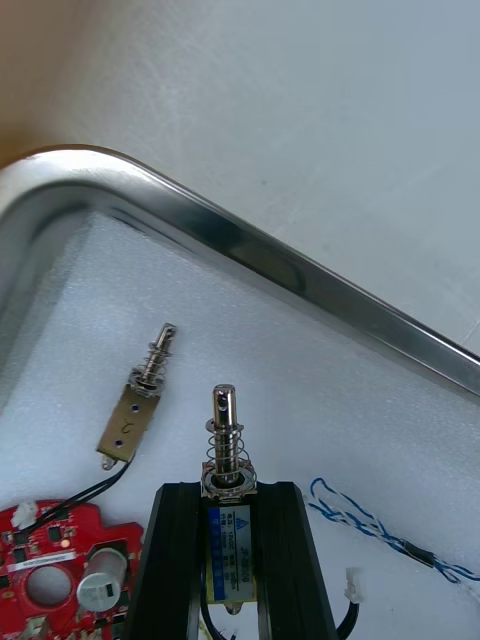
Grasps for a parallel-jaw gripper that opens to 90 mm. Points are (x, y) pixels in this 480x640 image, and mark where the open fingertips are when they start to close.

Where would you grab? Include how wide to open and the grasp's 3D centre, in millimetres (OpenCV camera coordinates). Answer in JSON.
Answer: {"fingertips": [[97, 372], [185, 410]], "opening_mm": 37, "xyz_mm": [-34, 32, 152]}

